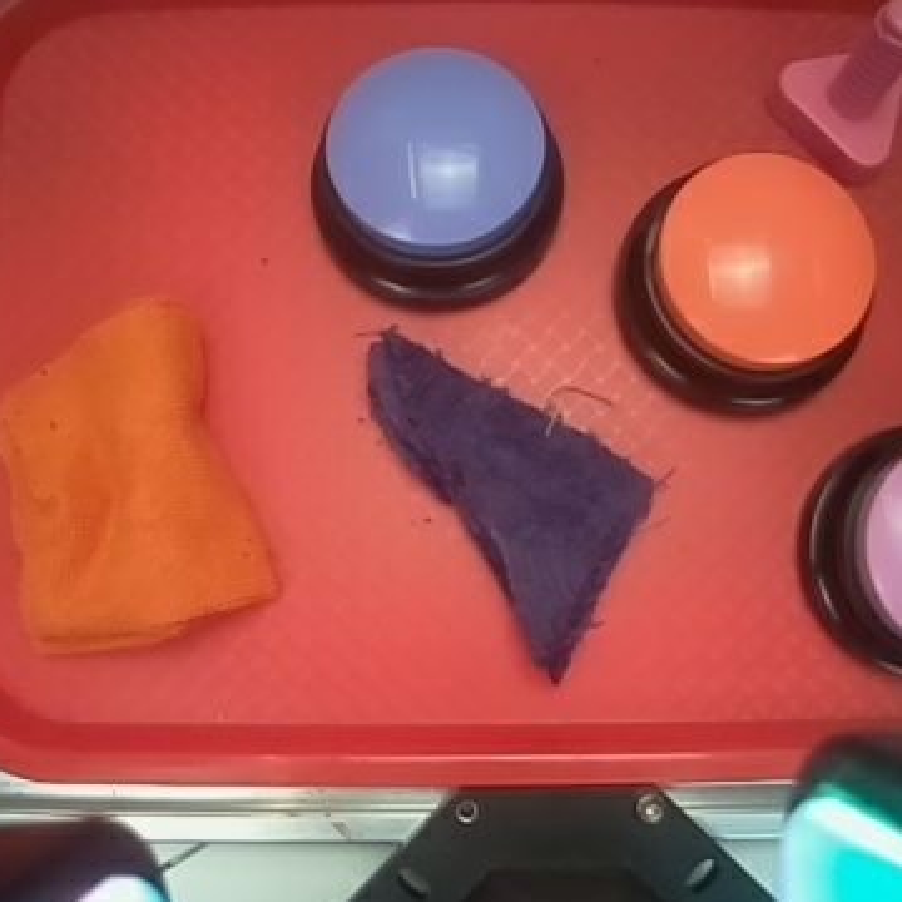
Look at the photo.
Question: Does the orange button fit in 3.3 centimeters of space side to side?
[A] Yes
[B] No
Answer: B

Question: Estimate the distance from the camera to the orange button.
[A] 39.2 centimeters
[B] 25.8 centimeters
Answer: B

